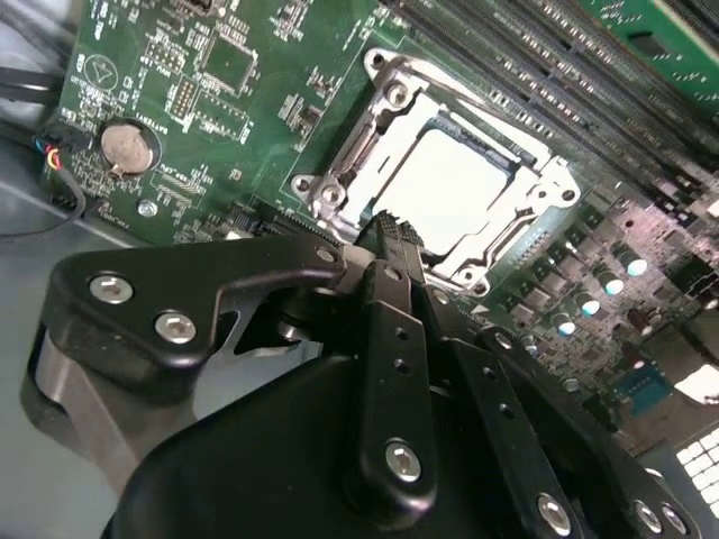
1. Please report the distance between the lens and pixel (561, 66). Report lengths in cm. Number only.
15.5
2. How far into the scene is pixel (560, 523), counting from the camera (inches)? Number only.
2.5
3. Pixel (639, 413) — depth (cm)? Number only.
23.1
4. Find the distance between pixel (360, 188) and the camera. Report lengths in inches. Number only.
7.0
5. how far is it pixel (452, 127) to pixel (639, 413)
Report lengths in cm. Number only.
18.3
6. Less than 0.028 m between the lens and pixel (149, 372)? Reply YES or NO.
NO
